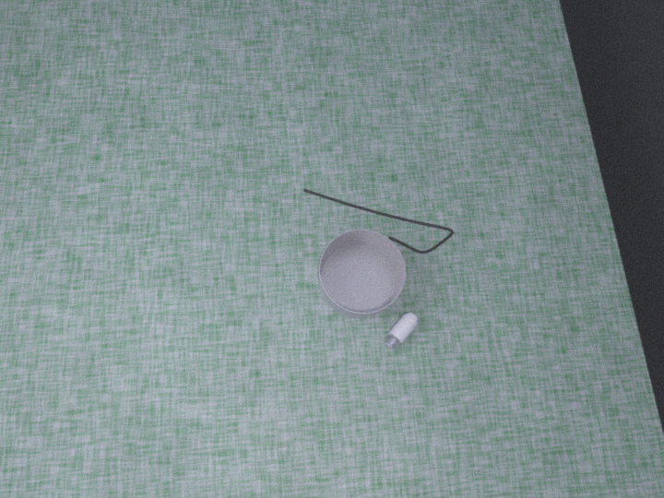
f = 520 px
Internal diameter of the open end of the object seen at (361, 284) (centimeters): 9.8
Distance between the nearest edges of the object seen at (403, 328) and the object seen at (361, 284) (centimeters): 2.1
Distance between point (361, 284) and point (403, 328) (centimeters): 7.5
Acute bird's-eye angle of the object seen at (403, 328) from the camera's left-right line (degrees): 49
